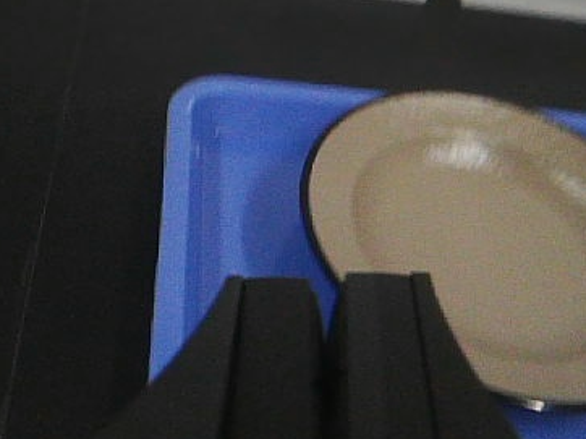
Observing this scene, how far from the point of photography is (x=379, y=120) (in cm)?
48.9

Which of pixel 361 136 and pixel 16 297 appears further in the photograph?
pixel 361 136

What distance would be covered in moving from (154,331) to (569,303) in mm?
227

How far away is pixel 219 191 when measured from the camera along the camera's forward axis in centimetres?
48.9

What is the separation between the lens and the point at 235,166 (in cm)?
50.7

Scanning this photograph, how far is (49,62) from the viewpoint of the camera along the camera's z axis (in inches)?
21.28

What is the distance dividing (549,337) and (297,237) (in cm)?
15.2

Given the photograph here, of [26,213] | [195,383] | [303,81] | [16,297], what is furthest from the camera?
[303,81]

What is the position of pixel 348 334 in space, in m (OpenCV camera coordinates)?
(0.007, 0.014, 0.102)

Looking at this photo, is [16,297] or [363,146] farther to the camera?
[363,146]

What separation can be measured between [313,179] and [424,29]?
28.1 centimetres

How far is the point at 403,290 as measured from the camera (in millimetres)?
110

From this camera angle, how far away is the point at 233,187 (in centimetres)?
49.5

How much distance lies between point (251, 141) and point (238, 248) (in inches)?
3.55

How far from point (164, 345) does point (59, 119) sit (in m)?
0.203

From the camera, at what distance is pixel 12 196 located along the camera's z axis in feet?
1.488

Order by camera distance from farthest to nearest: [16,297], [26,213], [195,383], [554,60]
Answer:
[554,60], [26,213], [16,297], [195,383]

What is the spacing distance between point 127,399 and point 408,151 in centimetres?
22.3

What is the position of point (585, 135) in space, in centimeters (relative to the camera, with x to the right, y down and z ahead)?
(20.8, -5.9, 55.9)

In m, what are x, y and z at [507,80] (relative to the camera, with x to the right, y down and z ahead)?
(0.172, -0.111, 0.626)

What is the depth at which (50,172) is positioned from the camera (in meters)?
0.472

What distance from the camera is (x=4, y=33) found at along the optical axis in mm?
551

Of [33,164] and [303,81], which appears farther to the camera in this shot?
[303,81]
